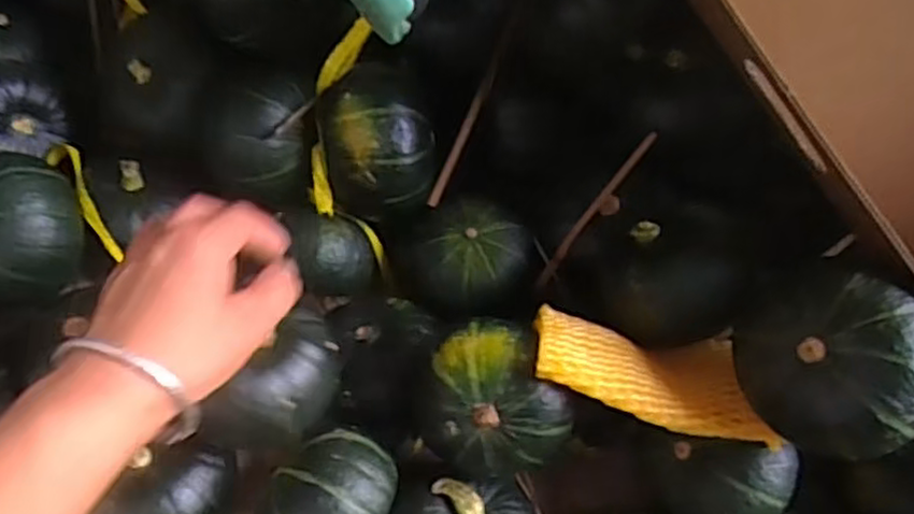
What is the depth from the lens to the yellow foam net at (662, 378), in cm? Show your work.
Edge pixels: (540, 307), (785, 442)
Real size across the view ≈ 15.1 cm
Apparent size = √((785 - 540)² + (442 - 307)²) = 280 px
Focal length ≈ 760 px
Distance from the camera = focal length × real size / apparent size = 760 × 15.1 / 280 = 41.0 cm
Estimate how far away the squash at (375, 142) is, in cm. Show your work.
Edge pixels: (375, 63), (375, 221)
Real size across the view ≈ 10.2 cm
Apparent size = 221 - 63 = 158 px
Distance from the camera = focal length × real size / apparent size = 760 × 10.2 / 158 = 49.1 cm
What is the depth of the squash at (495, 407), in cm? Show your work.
Edge pixels: (495, 318), (495, 476)
Real size across the view ≈ 8.7 cm
Apparent size = 476 - 318 = 158 px
Distance from the camera = focal length × real size / apparent size = 760 × 8.7 / 158 = 41.8 cm
